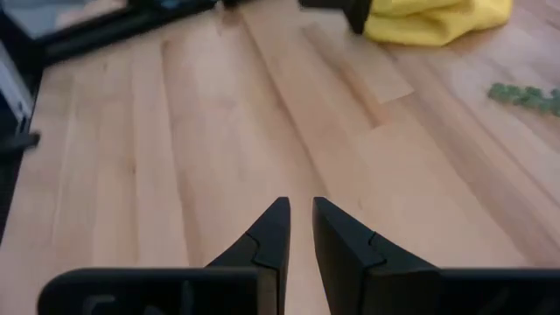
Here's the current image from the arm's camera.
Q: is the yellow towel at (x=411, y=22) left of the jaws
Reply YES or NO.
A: NO
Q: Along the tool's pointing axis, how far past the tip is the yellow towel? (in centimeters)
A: 30.1 cm
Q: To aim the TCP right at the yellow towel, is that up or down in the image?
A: Up
